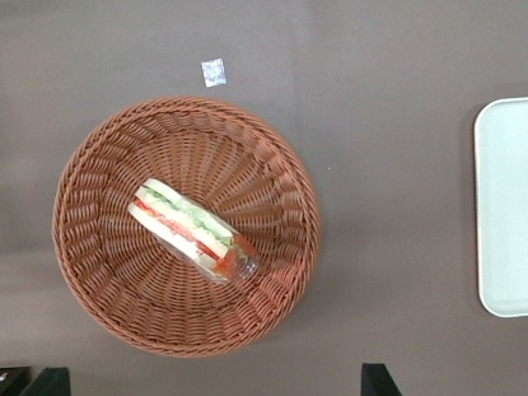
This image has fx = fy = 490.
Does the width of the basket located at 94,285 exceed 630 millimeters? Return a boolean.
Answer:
False
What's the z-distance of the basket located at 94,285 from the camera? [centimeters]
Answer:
Estimated at 57.1 centimeters.
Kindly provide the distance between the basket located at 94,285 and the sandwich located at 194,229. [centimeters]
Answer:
About 16.0 centimeters, straight-line.
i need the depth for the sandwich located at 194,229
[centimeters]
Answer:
Estimated at 49.7 centimeters.
